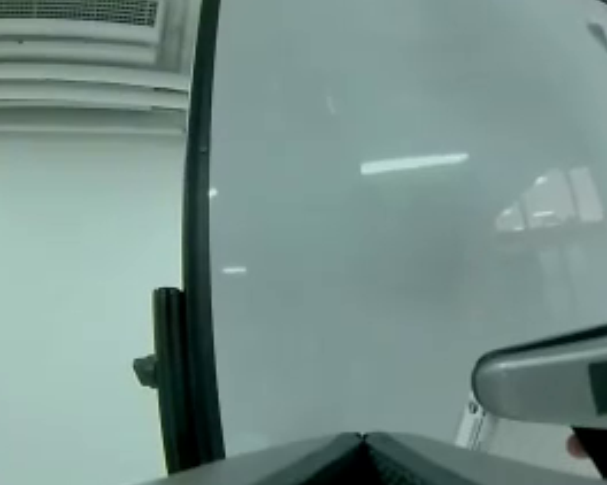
Prompt: Work out whether pixel column 97, row 463 or pixel column 497, row 249 is the more distant one.
Response: pixel column 97, row 463

Prompt: Where along the depth axis is pixel column 527, row 355, counting from the camera? Give it in mm.
Response: 111mm

Prompt: What's the camera's distance to pixel column 146, row 155? Give it in mm.
Response: 1825mm

Prompt: Pixel column 394, row 451 and pixel column 431, row 122: which of them is farther from the lens?
Response: pixel column 431, row 122

Prompt: what is distance of pixel column 601, row 382 to the camera
Give it in mm.
Response: 86mm

Prompt: Tell me how far it is between pixel column 497, row 249 and pixel column 97, row 463. Give it in mm.
Response: 1910mm

Prompt: Estimate the true distance between pixel column 527, row 355 and pixel column 431, row 122. Give it in mm.
Response: 262mm

